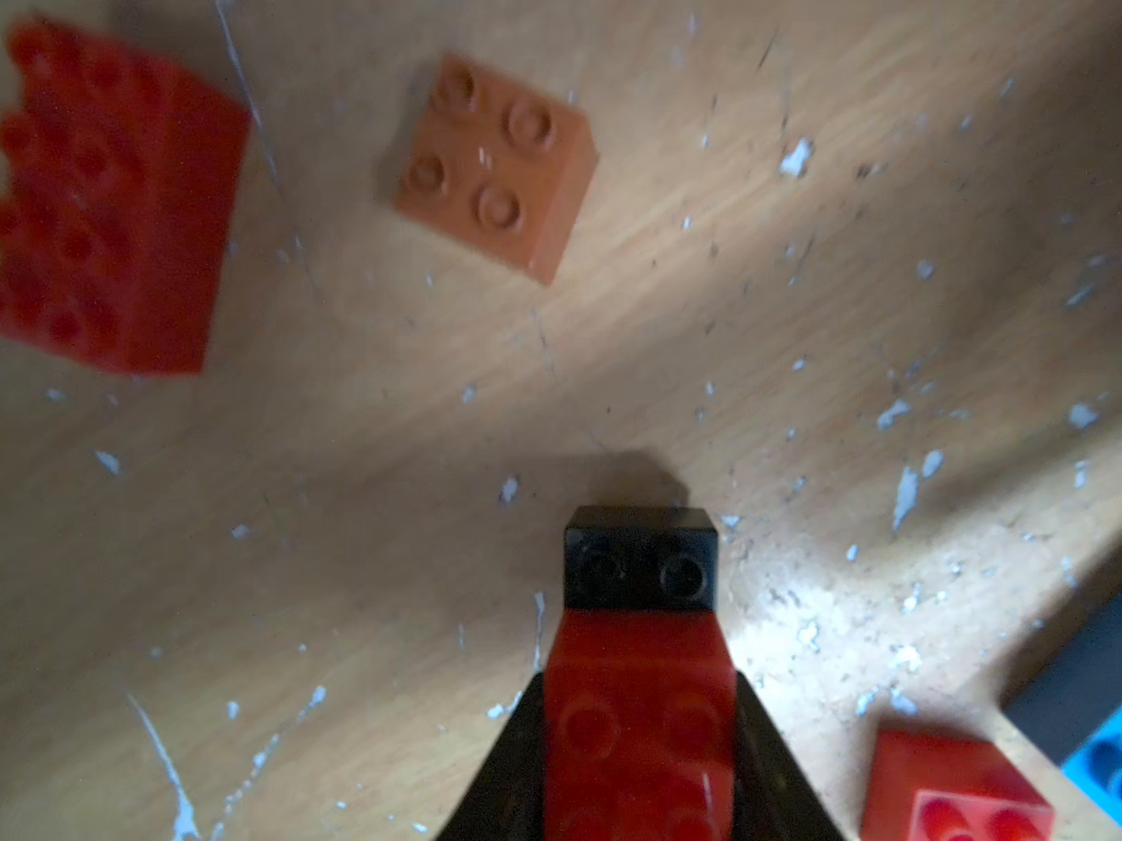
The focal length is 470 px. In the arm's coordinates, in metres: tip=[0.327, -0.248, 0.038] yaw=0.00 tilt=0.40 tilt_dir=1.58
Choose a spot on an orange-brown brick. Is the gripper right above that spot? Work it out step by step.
Orange-brown brick: pixel (498, 173)
Spot straight below the gripper: (629, 693)
Gap right in the image ≈ -0.026 m
Gap up in the image ≈ 0.097 m
Image right, in the arm's axes = (cos(yaw), sin(yaw)) = (cos(0.00), sin(0.00)) = (1.000, 0.000)
Image up, in the arm's axes = (-sin(yaw), cos(yaw)) = (0.000, 1.000)
Move = gap right × image right + gap up × image up = -0.026 × (1.000, 0.000) + 0.097 × (0.000, 1.000) = (-0.026, 0.097) m
Target = tip + move = (0.327, -0.248) + (-0.026, 0.097) = (0.301, -0.151) m
Length of the move = √((-0.026)² + 0.097²) = 0.100 m
Lined up (within 0.02 m)? 0.100 ≥ 0.02, so no
